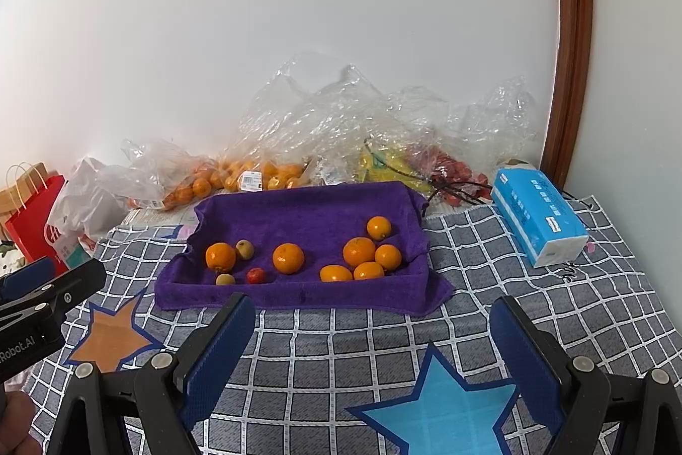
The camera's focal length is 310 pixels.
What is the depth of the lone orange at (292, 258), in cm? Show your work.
Real span ~ 4.3 cm
Endpoints: (272, 258), (305, 258)
Span in pixels = 305 - 272 = 33 px
Depth = focal length * real span / span in pixels = 310 * 4.3 / 33 = 40.4 cm
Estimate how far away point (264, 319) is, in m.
0.34
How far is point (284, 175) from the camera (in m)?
0.54
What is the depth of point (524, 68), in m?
0.54
